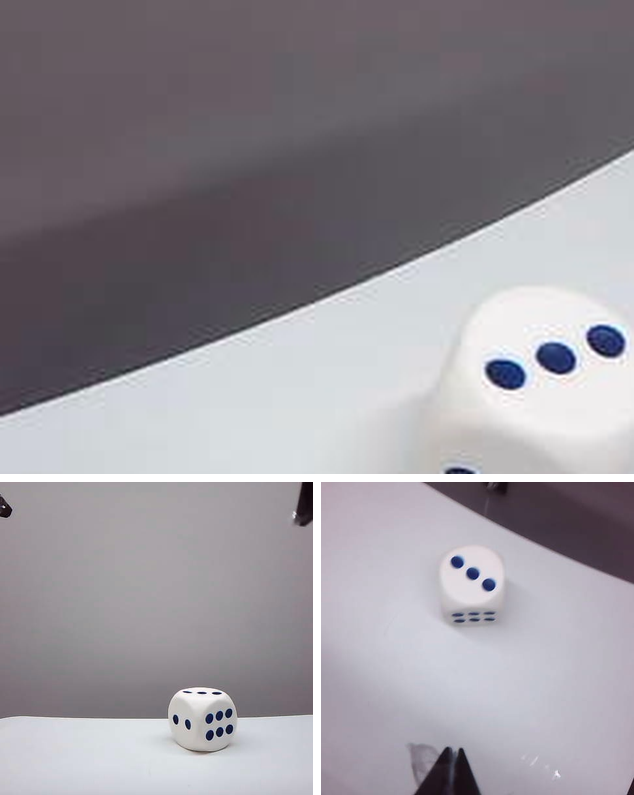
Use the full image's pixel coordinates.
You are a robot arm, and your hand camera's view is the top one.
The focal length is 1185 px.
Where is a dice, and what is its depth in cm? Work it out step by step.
Pixel: (538, 420)
Opposite edges: (438, 377), (630, 466)
Apparent size = sqrt((630 - 438)^2 + (466 - 377)^2) = 212 px
Real size ≈ 8.0 cm
Distance from the camera = focal length * real size / apparent size = 1185 * 8.0 / 212 = 44.7 cm
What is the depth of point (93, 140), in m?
0.88
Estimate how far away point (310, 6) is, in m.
0.91
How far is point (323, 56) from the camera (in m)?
0.95
